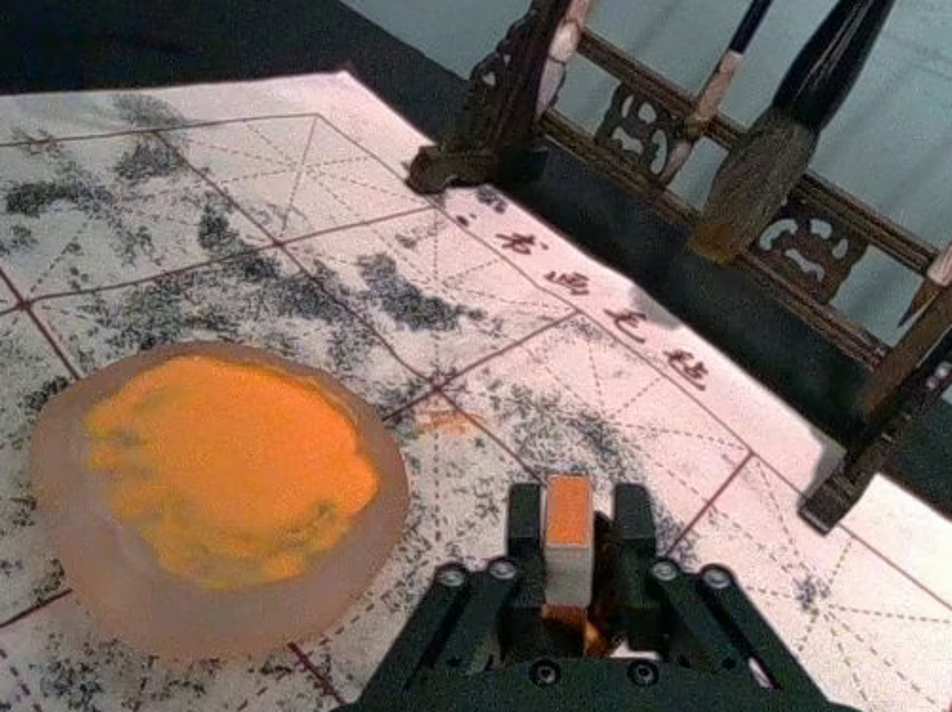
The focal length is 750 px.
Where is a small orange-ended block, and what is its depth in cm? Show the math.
Location: (571, 492)
Edge pixels: (569, 475), (569, 604)
Span in the image = 604 - 475 = 129 px
Real span ≈ 2.5 cm
Distance = focal length · real span / span in the image = 750 · 2.5 / 129 = 14.5 cm
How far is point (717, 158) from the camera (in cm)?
46.4
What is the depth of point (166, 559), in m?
0.180
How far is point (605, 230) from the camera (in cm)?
44.0
